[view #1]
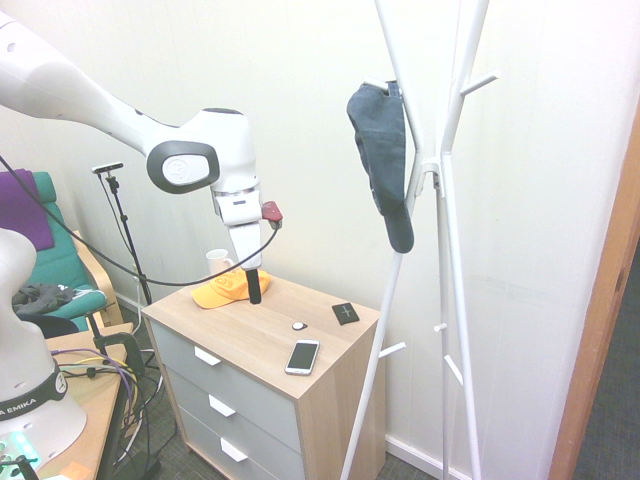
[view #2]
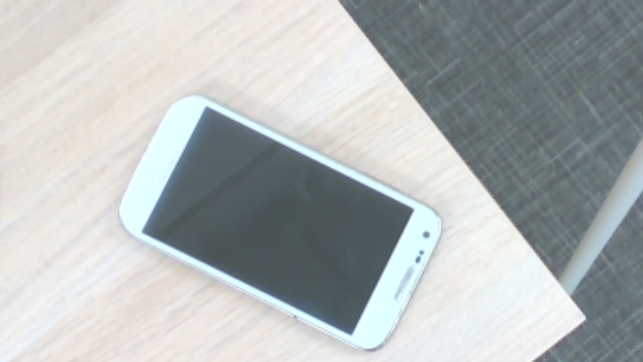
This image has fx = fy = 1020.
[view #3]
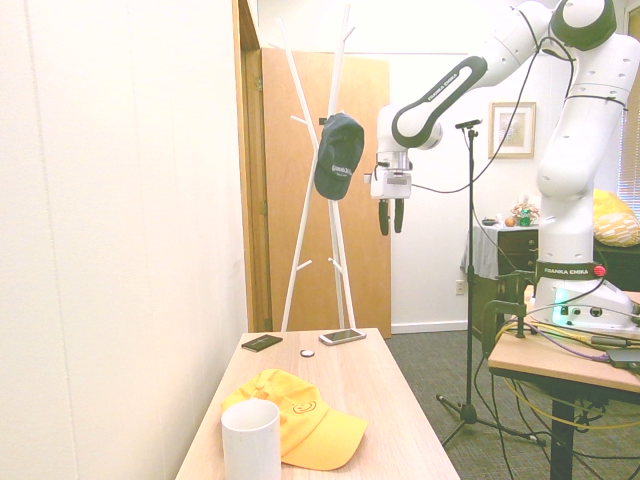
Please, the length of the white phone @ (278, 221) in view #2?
Looks like 0.128 meters.
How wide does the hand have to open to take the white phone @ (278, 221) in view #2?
It measures about 0.067 meters.
